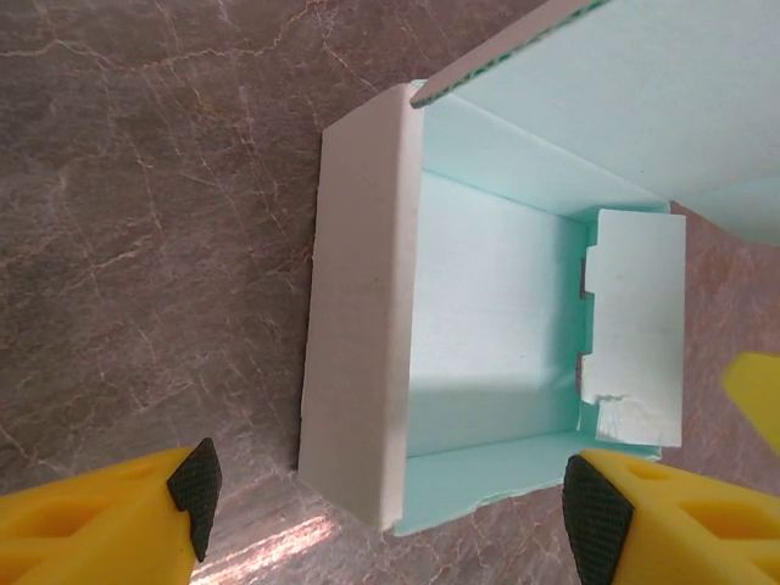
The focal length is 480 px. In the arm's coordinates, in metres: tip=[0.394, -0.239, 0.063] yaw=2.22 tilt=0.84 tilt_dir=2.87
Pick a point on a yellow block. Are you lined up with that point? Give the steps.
Yellow block: at (751, 378)
Where the gripper would land if it went straight down: (272, 424)
Gap right in the image ≈ 0.144 m
Gap up in the image ≈ 0.004 m
Image right, in the arm's axes = (cos(yaw), sin(yaw)) = (cos(2.22), sin(2.22)) = (-0.605, 0.797)
Image up, in the arm's axes = (-sin(yaw), cos(yaw)) = (-0.797, -0.605)
Move = gap right · image right + gap up · image up = 0.144 · (-0.605, 0.797) + 0.004 · (-0.797, -0.605) = (-0.090, 0.112) m
Target = tip + move = (0.394, -0.239) + (-0.090, 0.112) = (0.304, -0.127) m
Distance to move = √((-0.090)² + 0.112²) = 0.144 m
Lined up (within 0.02 m)? 0.144 ≥ 0.02, so no
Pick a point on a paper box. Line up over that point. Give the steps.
Paper box: at (496, 319)
Where the gripper would land if it went straight down: (272, 424)
Gap right in the image ≈ 0.093 m
Gap up in the image ≈ 0.025 m
Image right, in the arm's axes = (cos(yaw), sin(yaw)) = (cos(2.22), sin(2.22)) = (-0.605, 0.797)
Image up, in the arm's axes = (-sin(yaw), cos(yaw)) = (-0.797, -0.605)
Move = gap right · image right + gap up · image up = 0.093 · (-0.605, 0.797) + 0.025 · (-0.797, -0.605) = (-0.076, 0.059) m
Target = tip + move = (0.394, -0.239) + (-0.076, 0.059) = (0.318, -0.180) m
Distance to move = √((-0.076)² + 0.059²) = 0.096 m
Lined up before the move (within 0.02 m)? 0.096 ≥ 0.02, so no
